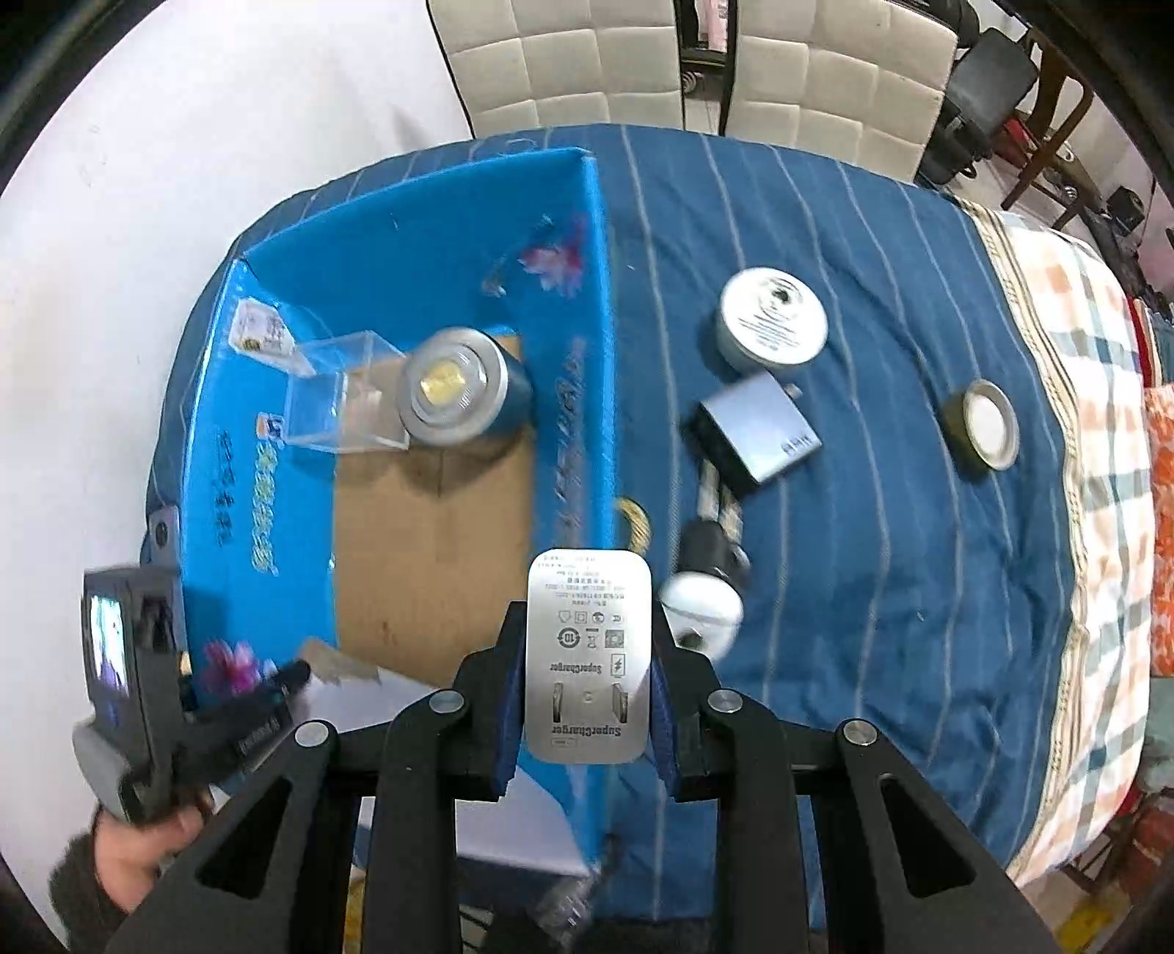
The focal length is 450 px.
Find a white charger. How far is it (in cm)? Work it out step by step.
Pixel: (589, 654)
Opposite edges: (525, 656), (650, 658)
Apparent size = √((650 - 525)² + (658 - 656)²) = 125 px
Real size ≈ 2.8 cm
Distance = focal length × real size / apparent size = 450 × 2.8 / 125 = 10.1 cm
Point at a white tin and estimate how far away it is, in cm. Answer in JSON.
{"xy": [773, 320], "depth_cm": 25.0}
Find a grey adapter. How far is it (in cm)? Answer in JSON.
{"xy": [760, 434], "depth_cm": 23.8}
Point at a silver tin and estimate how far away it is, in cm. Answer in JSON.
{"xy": [456, 386], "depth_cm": 23.0}
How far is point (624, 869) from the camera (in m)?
0.23
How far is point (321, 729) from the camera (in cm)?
6.5
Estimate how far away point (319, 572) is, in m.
0.28
